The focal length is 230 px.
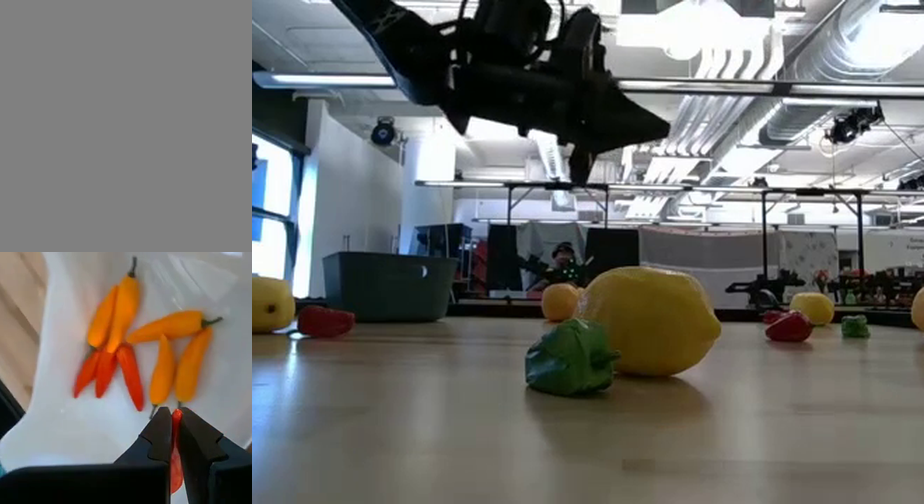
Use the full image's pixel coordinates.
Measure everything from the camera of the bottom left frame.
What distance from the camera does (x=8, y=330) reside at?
256 mm

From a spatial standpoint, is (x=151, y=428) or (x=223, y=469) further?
(x=151, y=428)

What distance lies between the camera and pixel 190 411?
0.096m

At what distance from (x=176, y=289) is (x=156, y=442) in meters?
0.124

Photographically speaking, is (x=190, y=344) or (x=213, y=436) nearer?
(x=213, y=436)

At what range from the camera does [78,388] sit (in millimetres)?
220

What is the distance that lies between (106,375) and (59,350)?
43 mm

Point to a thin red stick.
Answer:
(175, 441)

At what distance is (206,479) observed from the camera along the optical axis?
0.061 meters

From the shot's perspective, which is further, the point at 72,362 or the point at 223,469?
the point at 72,362

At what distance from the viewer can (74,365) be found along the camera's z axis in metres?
0.207

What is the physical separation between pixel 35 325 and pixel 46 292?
3.6cm

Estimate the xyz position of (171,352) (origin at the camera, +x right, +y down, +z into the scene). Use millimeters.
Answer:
(35, -19, 169)

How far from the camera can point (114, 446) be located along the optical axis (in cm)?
23.2

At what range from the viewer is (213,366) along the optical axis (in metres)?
0.161

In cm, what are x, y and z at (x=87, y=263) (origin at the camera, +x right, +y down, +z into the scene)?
(-3.0, -9.1, 18.6)

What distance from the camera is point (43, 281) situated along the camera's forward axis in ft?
0.698
